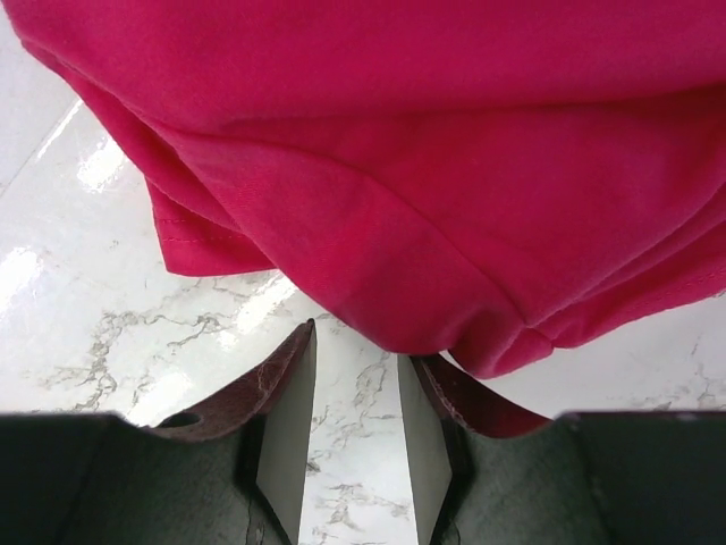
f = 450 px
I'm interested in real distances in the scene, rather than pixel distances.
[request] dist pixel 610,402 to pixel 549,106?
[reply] 13.5cm
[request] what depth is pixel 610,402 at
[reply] 18.1cm
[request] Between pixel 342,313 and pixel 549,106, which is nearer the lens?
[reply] Pixel 549,106
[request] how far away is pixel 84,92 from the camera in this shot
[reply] 10.4cm
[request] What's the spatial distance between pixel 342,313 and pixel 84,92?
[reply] 8.4cm
